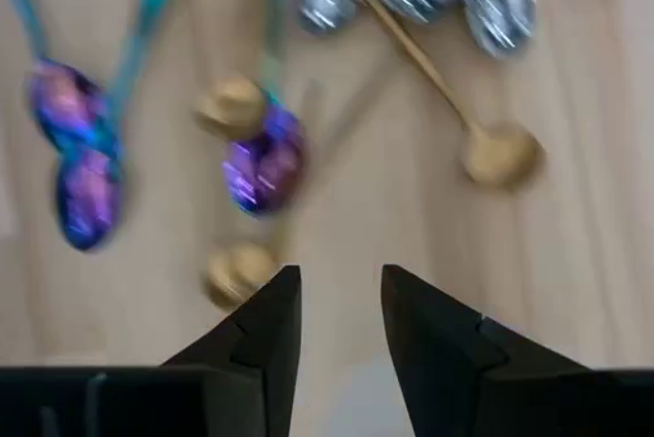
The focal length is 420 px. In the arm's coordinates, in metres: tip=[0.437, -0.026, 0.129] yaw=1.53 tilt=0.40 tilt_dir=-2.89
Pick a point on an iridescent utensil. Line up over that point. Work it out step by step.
Iridescent utensil: pixel (76, 110)
Where the gripper would land: (354, 248)
Offset right in the image ≈ -0.160 m
Offset up in the image ≈ 0.080 m
Image right, in the arm's axes = (cos(yaw), sin(yaw)) = (cos(1.53), sin(1.53)) = (0.041, 0.999)
Image up, in the arm's axes = (-sin(yaw), cos(yaw)) = (-0.999, 0.041)
Move = offset right * image right + offset up * image up = -0.160 * (0.041, 0.999) + 0.080 * (-0.999, 0.041) = (-0.086, -0.157) m
Target = tip + move = (0.437, -0.026) + (-0.086, -0.157) = (0.351, -0.183) m
Length of the move = sqrt((-0.086)^2 + (-0.157)^2) = 0.179 m
Lined up before the move (within 0.02 m)? 0.179 >= 0.02, so no
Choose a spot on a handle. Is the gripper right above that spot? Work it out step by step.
Handle: pixel (33, 21)
Where the gripper would land: (354, 248)
Offset right in the image ≈ -0.201 m
Offset up in the image ≈ 0.142 m
Image right, in the arm's axes = (cos(yaw), sin(yaw)) = (cos(1.53), sin(1.53)) = (0.041, 0.999)
Image up, in the arm's axes = (-sin(yaw), cos(yaw)) = (-0.999, 0.041)
Move = offset right * image right + offset up * image up = -0.201 * (0.041, 0.999) + 0.142 * (-0.999, 0.041) = (-0.150, -0.195) m
Target = tip + move = (0.437, -0.026) + (-0.150, -0.195) = (0.287, -0.221) m
Length of the move = sqrt((-0.150)^2 + (-0.195)^2) = 0.246 m
Lined up (within 0.02 m)? 0.246 >= 0.02, so no
